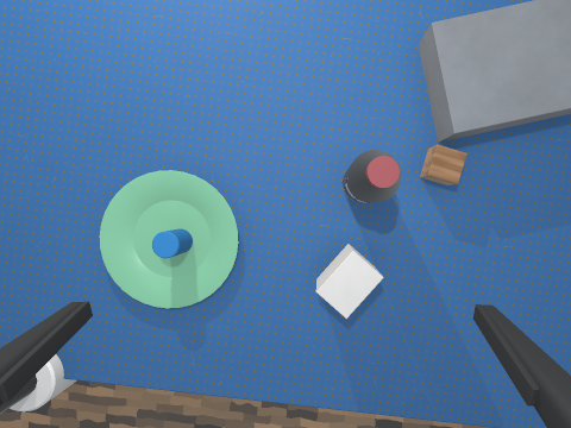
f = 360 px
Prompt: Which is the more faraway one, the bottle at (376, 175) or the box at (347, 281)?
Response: The box

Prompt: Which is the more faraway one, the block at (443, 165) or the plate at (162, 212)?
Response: The plate

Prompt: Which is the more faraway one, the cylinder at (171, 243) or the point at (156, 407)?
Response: The point at (156, 407)

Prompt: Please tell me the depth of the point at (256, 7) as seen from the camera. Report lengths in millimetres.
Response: 515 mm

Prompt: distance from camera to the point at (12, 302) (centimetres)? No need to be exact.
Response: 56 cm

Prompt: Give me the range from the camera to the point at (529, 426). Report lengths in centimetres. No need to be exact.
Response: 49 cm

